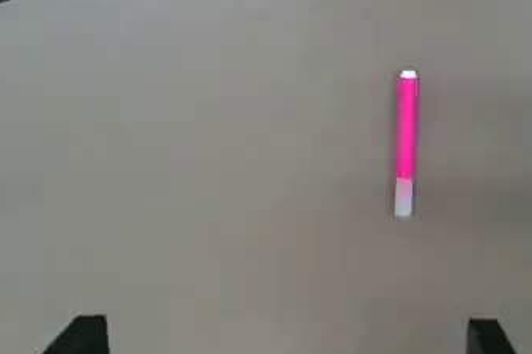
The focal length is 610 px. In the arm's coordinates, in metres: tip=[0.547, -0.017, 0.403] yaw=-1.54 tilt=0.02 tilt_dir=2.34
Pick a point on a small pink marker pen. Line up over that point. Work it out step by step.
Small pink marker pen: pixel (406, 81)
Where the gripper would land: (329, 123)
Offset right in the image ≈ 0.068 m
Offset up in the image ≈ 0.039 m
Image right, in the arm's axes = (cos(yaw), sin(yaw)) = (cos(-1.54), sin(-1.54)) = (0.031, -1.000)
Image up, in the arm's axes = (-sin(yaw), cos(yaw)) = (1.000, 0.031)
Move = offset right × image right + offset up × image up = 0.068 × (0.031, -1.000) + 0.039 × (1.000, 0.031) = (0.041, -0.067) m
Goal = tip + move = (0.547, -0.017) + (0.041, -0.067) = (0.588, -0.084) m
Length of the move = √(0.041² + (-0.067)²) = 0.079 m
Lined up before moving (within 0.02 m)? 0.079 ≥ 0.02, so no
